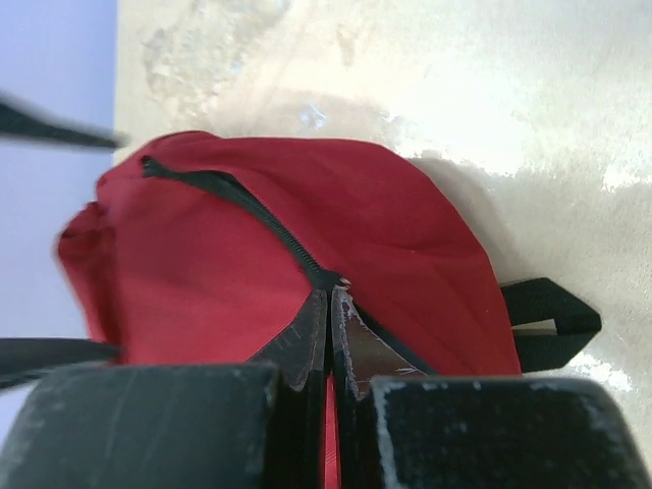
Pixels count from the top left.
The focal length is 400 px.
The scene depth at the black zip at pixel [256, 213] is 19.3 cm.
Of the two, the black webbing strap at pixel [550, 321] and the surface at [211, 402], the farther is the black webbing strap at pixel [550, 321].
Looking through the camera, the surface at [30, 20] is about 47.6 cm away.
Of the surface at [251, 223] and the surface at [24, 296], nearest the camera position is the surface at [251, 223].
The range from the camera to the surface at [152, 70] is 47.8 cm.
The distance from the camera to the surface at [576, 181] comes out to 22.9 cm.
The z-distance from the camera to the surface at [635, 332] is 21.9 cm.
